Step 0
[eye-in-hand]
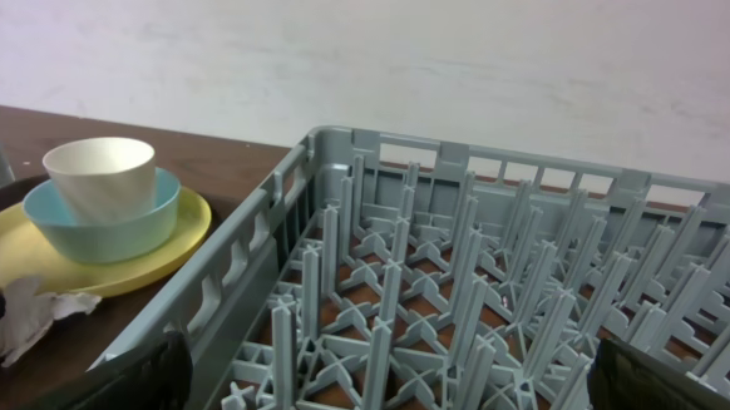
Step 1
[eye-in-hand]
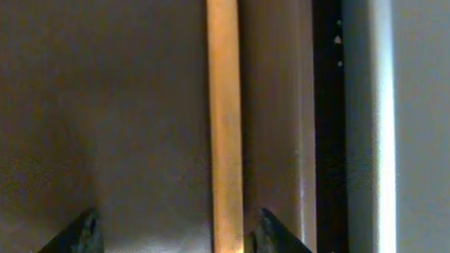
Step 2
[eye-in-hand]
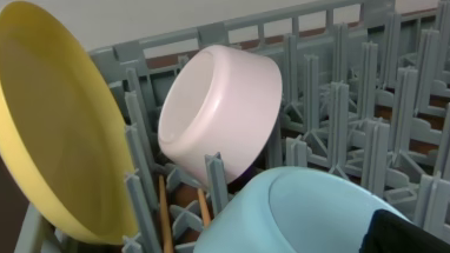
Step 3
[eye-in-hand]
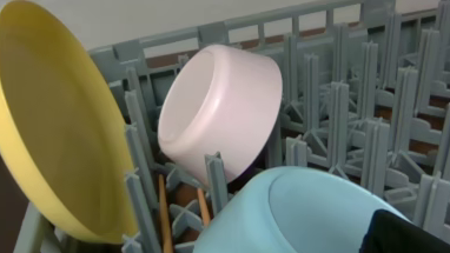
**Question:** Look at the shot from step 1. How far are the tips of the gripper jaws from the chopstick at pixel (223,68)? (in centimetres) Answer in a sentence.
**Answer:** From the end effector fingertips to the chopstick at pixel (223,68) it is 4.6 centimetres.

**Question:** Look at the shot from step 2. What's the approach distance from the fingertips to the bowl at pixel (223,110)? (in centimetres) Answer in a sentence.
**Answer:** Looking down the gripper's axis, the fingertips are behind the bowl at pixel (223,110) by 16.7 centimetres.

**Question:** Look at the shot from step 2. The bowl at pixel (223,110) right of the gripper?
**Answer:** Yep.

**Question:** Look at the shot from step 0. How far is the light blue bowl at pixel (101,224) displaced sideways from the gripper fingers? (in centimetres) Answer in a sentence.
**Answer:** The horizontal offset in the image from the tool tip to the light blue bowl at pixel (101,224) is 23.5 centimetres to the left.

